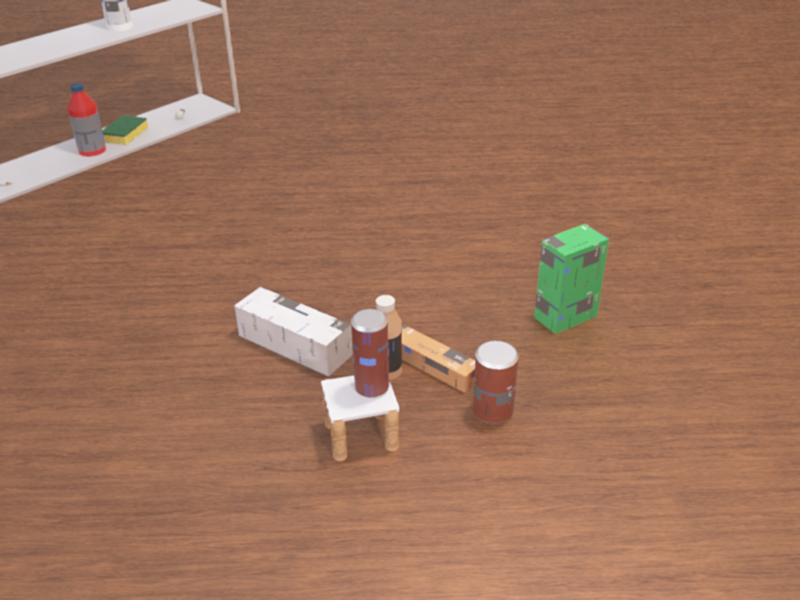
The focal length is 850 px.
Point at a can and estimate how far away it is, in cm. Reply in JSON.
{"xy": [495, 381], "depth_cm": 130.1}
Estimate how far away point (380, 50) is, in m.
2.760
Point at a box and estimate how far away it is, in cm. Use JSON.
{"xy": [570, 277], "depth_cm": 148.1}
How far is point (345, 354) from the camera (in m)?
1.479
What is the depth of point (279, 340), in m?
1.484
